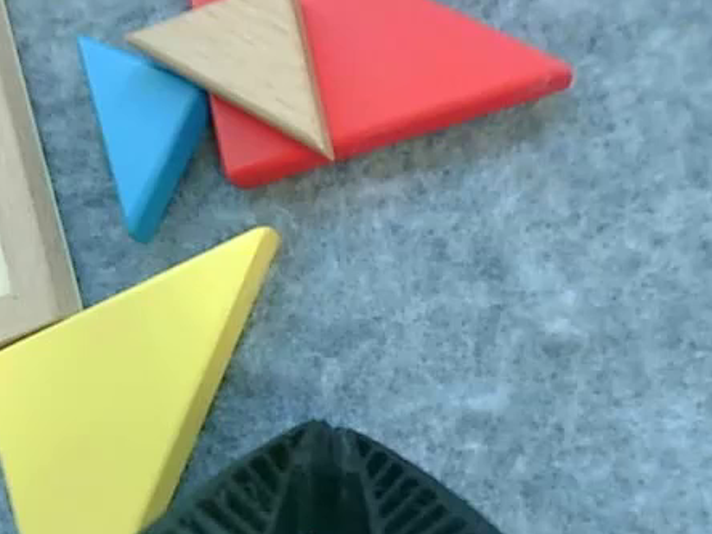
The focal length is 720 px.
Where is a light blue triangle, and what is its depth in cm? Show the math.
Position in the image: (143, 121)
Edges: (103, 141), (207, 114)
Span in the image = sqrt((207 - 103)^2 + (141 - 114)^2) = 107 px
Actual span: about 2.2 cm
Depth = focal length * actual span / span in the image = 720 * 2.2 / 107 = 14.8 cm
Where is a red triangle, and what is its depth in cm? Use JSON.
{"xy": [393, 60], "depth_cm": 14.0}
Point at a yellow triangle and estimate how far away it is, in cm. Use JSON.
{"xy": [111, 403], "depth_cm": 14.2}
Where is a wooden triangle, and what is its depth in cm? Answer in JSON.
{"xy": [247, 60], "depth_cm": 14.1}
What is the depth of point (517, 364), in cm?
13.6
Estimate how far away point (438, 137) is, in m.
0.146
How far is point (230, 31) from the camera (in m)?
0.142
